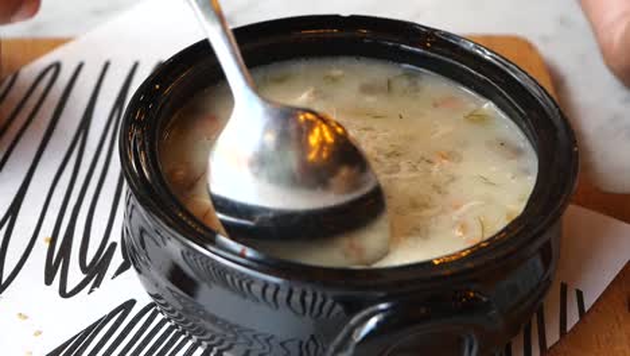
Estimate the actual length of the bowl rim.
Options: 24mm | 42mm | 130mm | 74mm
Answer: 130mm
